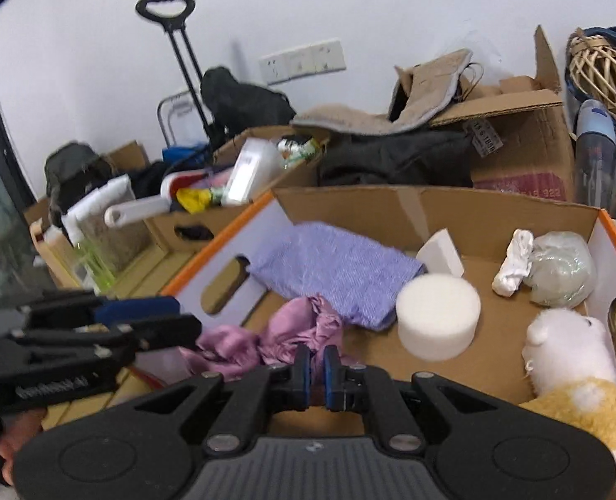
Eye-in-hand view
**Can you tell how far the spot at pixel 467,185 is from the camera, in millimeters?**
297 mm

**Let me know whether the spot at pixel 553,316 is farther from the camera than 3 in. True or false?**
true

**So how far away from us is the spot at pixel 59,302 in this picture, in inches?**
5.9 in

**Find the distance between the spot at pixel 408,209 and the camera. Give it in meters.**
0.262 m

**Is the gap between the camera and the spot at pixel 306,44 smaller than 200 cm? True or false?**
true

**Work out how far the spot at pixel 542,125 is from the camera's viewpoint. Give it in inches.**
11.8 in

